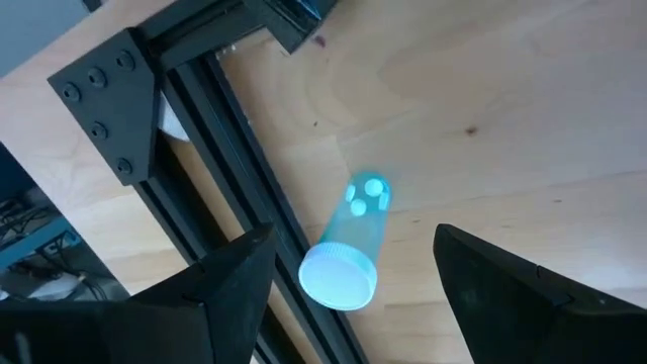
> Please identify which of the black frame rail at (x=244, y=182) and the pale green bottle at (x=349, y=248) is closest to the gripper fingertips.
the pale green bottle
